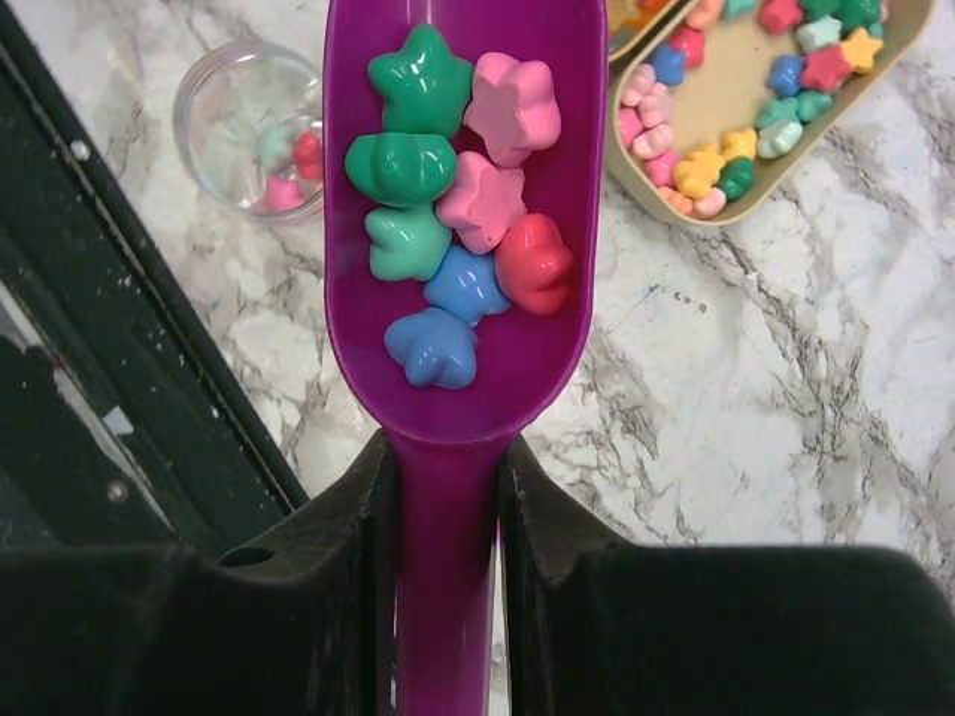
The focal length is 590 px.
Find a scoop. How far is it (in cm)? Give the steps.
Location: (449, 436)
Opposite edges: (337, 358), (578, 358)
Span in the image = 578 - 337 = 241 px
True span ≈ 5.2 cm
Distance = focal length · true span / span in the image = 590 · 5.2 / 241 = 12.7 cm
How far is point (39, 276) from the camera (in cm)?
32.1
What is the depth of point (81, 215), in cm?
31.9
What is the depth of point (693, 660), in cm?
3.2
